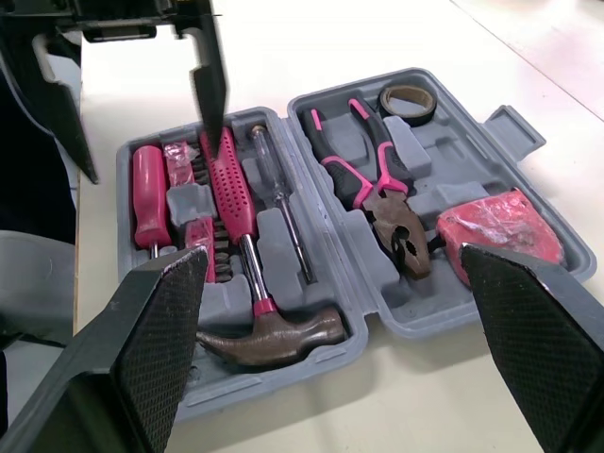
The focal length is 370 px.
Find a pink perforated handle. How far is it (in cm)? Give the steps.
Location: (229, 186)
Edge pixels: (213, 190), (245, 181)
Apparent span = √((245 - 213)² + (190 - 181)²) = 33 px
Physical span ≈ 2.2 cm
Depth = focal length · physical span / apparent span = 370 · 2.2 / 33 = 24.7 cm
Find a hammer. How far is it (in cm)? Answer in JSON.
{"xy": [277, 342], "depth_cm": 18.1}
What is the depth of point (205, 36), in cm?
18.3
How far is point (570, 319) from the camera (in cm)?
6.1
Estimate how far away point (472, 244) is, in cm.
9.6
